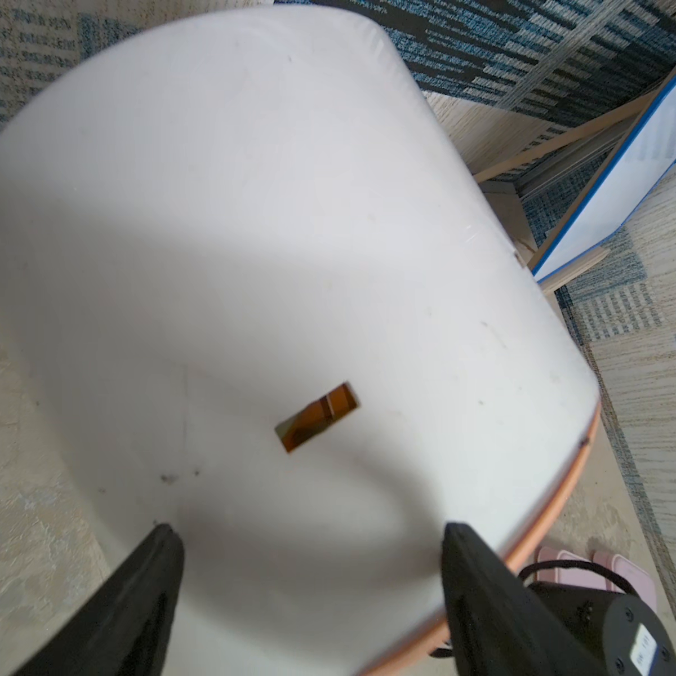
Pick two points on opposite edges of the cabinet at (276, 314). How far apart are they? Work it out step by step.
Actual span: about 17.2 cm
Edges: (138, 34), (438, 644)
Span in the image = sqrt((438 - 138)^2 + (644 - 34)^2) = 680 px
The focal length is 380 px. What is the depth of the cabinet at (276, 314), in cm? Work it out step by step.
Distance from the camera = focal length * actual span / span in the image = 380 * 17.2 / 680 = 9.6 cm
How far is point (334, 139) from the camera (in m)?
0.114
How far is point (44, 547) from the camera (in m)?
0.243
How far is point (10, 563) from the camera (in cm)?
23.4
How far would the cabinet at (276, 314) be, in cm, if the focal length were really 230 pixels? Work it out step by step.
Distance from the camera = focal length * actual span / span in the image = 230 * 17.2 / 680 = 5.8 cm
